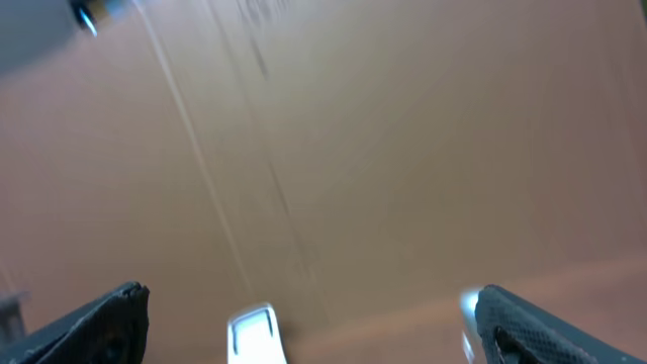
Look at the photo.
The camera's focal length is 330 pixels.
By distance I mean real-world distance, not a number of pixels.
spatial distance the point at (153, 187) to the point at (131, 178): 0.054 m
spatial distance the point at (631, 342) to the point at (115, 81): 0.950 m
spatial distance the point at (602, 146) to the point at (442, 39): 0.314 m
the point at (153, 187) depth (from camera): 0.697 m
